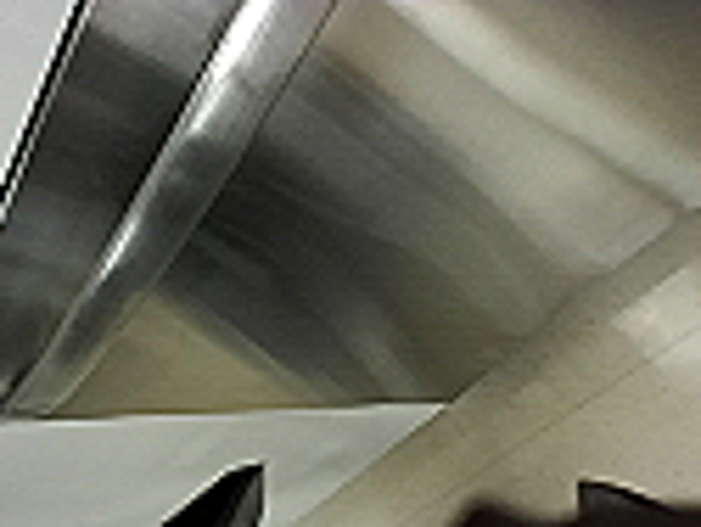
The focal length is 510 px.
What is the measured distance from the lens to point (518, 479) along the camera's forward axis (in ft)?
2.798

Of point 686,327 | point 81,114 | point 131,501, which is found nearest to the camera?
point 81,114

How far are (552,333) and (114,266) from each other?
0.758 m

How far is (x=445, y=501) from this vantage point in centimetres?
93.2

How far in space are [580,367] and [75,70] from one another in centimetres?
80.9

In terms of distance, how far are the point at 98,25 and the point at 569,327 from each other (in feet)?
2.639

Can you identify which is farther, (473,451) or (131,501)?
(473,451)

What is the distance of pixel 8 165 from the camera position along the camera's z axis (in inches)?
9.95

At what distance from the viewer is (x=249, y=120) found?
24.0cm

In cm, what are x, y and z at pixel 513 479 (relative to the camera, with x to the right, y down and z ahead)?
(27.4, 36.5, 85.8)

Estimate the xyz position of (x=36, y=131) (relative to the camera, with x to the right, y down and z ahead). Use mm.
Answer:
(-155, -65, 246)

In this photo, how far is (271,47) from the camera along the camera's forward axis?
224 millimetres

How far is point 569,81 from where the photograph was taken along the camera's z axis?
374 millimetres

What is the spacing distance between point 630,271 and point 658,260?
4.1cm

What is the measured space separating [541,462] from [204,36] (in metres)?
0.829

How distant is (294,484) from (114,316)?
67.3 centimetres

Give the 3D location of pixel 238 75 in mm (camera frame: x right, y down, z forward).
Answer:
(-50, -84, 226)

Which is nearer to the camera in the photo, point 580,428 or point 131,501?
point 131,501

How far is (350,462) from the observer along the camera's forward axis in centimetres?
89.3

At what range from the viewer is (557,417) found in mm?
829

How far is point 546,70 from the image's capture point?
355 millimetres

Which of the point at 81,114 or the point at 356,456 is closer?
the point at 81,114

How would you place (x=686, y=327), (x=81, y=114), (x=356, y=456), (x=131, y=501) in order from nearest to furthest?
(x=81, y=114) → (x=131, y=501) → (x=686, y=327) → (x=356, y=456)
